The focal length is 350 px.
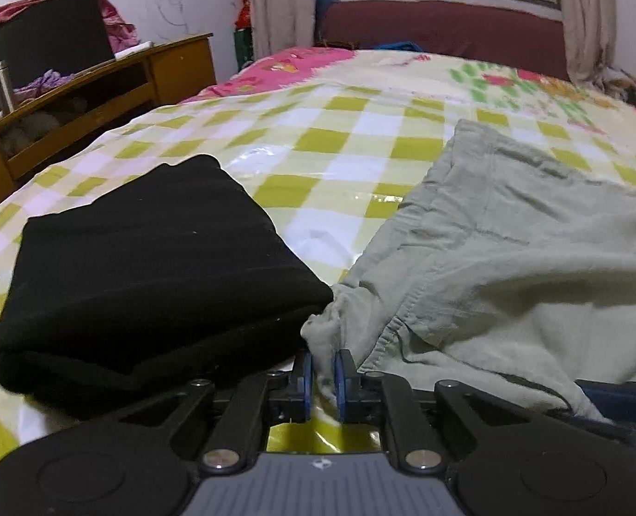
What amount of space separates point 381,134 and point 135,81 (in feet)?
3.81

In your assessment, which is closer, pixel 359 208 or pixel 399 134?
pixel 359 208

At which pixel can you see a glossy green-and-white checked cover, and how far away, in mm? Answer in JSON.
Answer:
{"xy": [342, 141], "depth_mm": 386}

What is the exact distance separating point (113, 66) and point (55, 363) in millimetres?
1236

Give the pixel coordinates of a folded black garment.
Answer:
(148, 270)

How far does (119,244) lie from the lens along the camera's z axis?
0.19 meters

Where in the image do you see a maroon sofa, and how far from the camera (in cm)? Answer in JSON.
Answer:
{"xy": [448, 26], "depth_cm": 161.8}

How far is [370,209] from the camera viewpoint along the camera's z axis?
0.913 ft

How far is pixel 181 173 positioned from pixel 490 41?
82.33 inches

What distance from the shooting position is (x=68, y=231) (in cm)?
20.6

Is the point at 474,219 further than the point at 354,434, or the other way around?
the point at 474,219

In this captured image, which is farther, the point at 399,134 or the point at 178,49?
the point at 178,49

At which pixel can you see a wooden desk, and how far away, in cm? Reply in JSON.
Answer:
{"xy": [88, 95], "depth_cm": 94.9}

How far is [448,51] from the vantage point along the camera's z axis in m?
1.69

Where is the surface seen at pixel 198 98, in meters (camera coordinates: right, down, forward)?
(-0.287, -0.388, 0.736)

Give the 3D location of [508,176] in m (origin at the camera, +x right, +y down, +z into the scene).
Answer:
(0.179, -0.080, 0.285)

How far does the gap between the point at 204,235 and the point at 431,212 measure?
15.3 cm

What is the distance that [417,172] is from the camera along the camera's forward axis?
316 mm

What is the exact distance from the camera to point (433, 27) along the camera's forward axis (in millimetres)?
1653

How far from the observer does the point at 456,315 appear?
0.16 m

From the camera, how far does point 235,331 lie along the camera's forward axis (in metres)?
0.17
